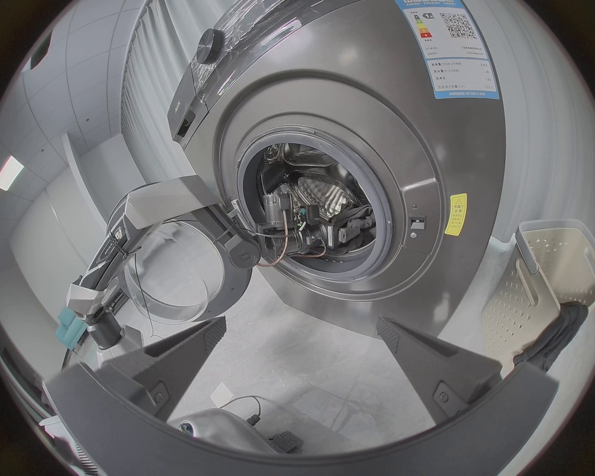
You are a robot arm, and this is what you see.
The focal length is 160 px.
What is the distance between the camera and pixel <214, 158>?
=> 11.9 in
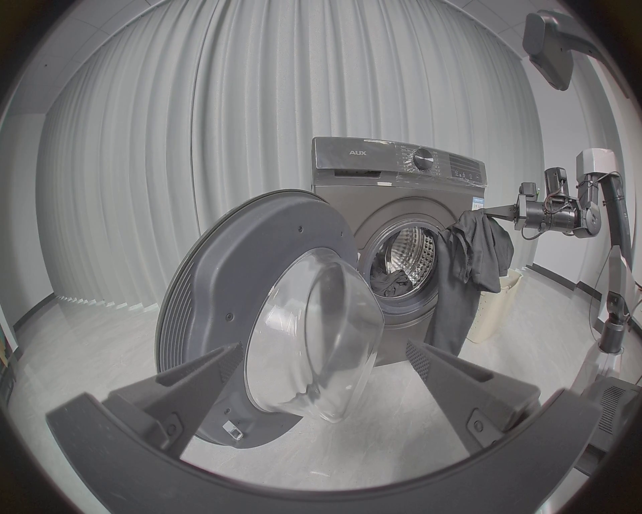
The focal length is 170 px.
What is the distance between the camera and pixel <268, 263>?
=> 7.0 in
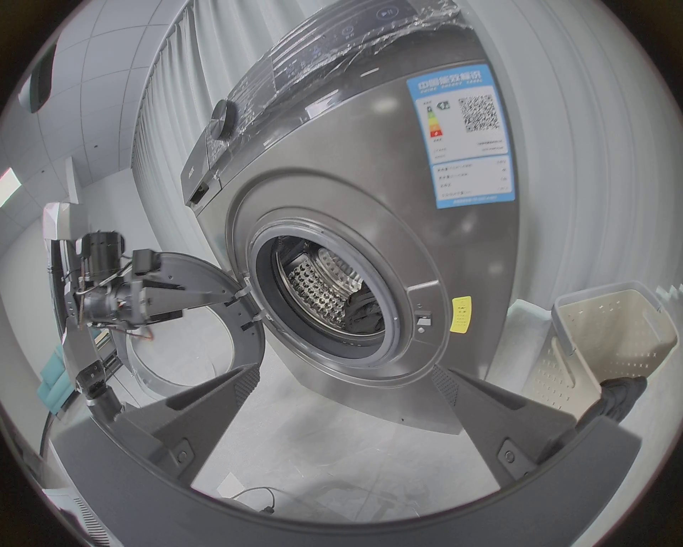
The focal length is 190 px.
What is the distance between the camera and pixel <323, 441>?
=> 18.4 in
